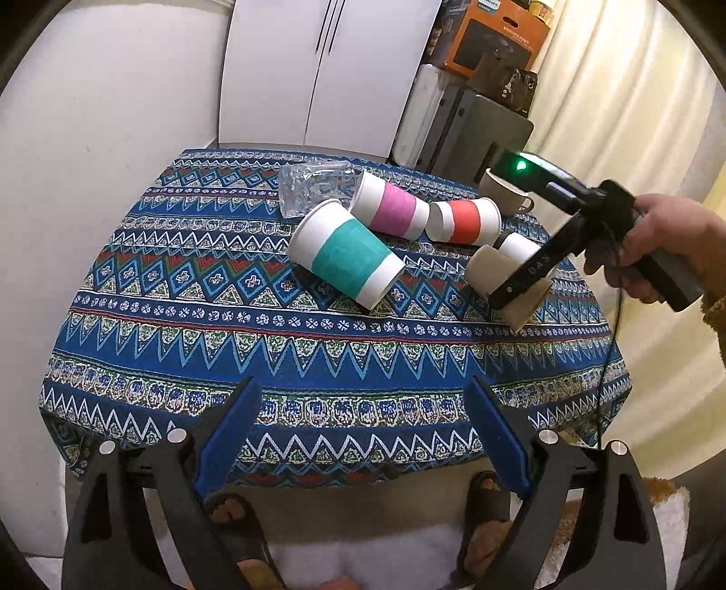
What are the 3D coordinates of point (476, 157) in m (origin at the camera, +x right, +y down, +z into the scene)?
(0.493, -0.639, 1.016)

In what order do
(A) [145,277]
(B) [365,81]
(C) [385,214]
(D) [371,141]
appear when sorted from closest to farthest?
(A) [145,277] → (C) [385,214] → (B) [365,81] → (D) [371,141]

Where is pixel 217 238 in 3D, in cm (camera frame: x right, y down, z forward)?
(-16.2, -7.5, 27.6)

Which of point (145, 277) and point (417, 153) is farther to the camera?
point (417, 153)

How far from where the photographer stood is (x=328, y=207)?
9.31 inches

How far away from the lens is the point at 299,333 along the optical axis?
0.763ft

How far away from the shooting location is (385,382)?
0.732 ft

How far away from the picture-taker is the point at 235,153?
1.361ft

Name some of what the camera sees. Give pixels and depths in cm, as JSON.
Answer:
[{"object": "patterned tablecloth", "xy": [226, 327], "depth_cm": 21.7}]

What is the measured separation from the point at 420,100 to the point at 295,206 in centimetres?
131.2

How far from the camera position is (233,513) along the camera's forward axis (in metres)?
0.379

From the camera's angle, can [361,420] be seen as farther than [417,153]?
No

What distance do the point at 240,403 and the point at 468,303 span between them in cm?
27.7

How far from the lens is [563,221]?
2.803 ft

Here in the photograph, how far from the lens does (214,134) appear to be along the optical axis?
1202 millimetres

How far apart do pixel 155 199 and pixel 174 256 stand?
14.6 centimetres

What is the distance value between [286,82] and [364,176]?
130.6 centimetres

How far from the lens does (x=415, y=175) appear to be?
0.509 metres
